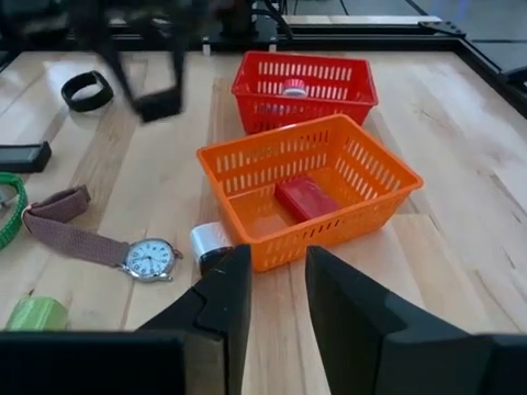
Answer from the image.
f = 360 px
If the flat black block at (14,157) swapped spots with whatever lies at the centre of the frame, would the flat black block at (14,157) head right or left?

right

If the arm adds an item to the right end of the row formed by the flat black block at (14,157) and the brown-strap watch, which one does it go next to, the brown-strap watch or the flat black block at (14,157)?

the brown-strap watch

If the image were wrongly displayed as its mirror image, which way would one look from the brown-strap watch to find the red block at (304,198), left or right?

left

